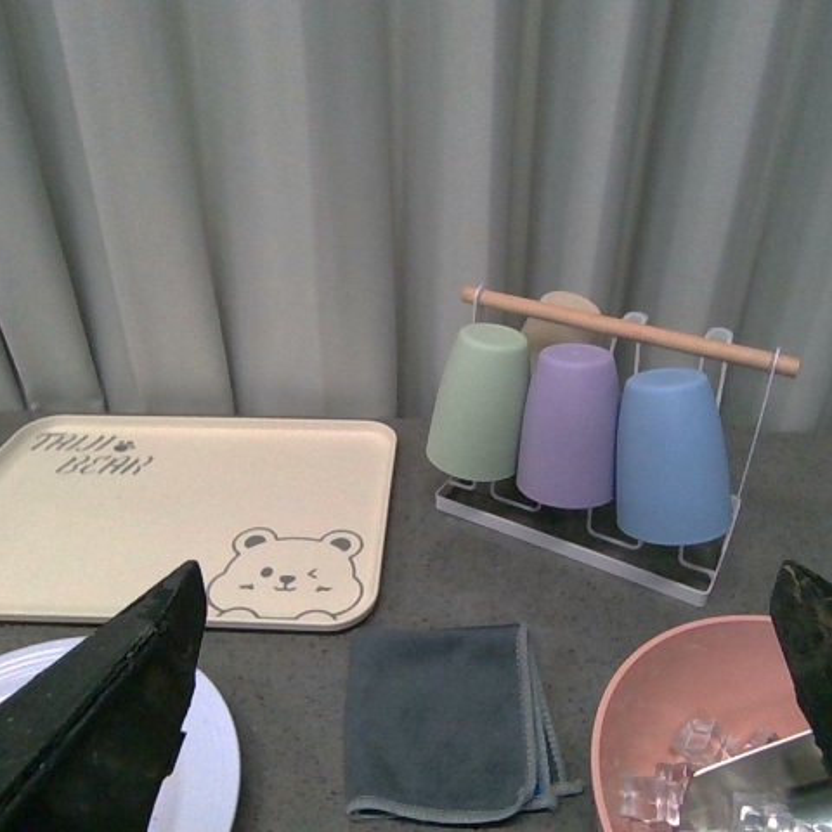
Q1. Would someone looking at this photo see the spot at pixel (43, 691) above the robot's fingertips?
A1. no

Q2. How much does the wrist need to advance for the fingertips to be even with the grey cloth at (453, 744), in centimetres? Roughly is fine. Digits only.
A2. 18

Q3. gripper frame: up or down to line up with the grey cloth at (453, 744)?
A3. down

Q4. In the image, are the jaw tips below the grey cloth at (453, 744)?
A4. no

